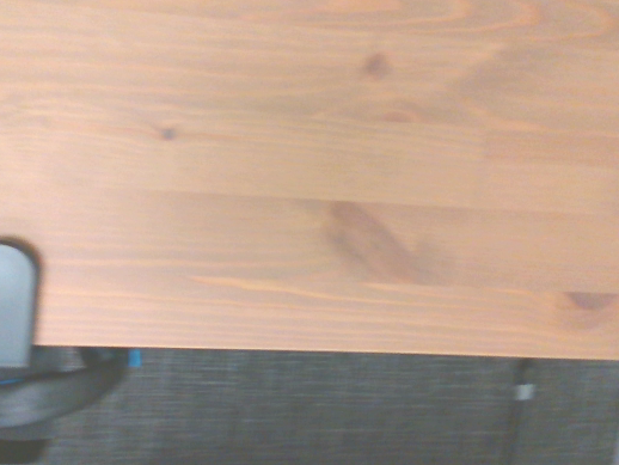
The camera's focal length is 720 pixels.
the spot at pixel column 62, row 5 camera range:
36.1 cm.
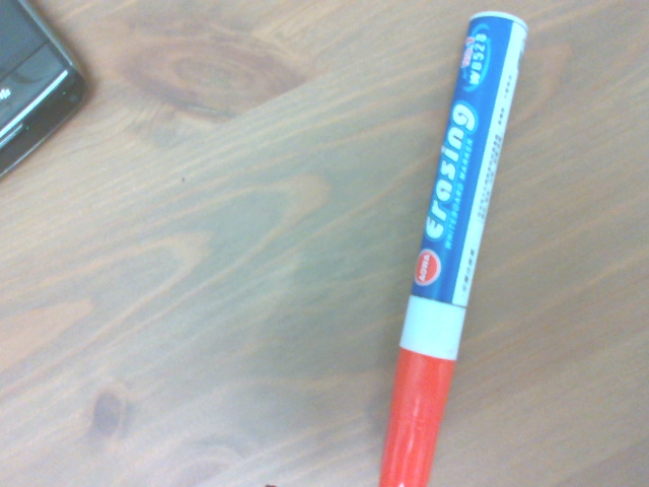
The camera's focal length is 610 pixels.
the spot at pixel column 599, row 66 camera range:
18.3 cm.
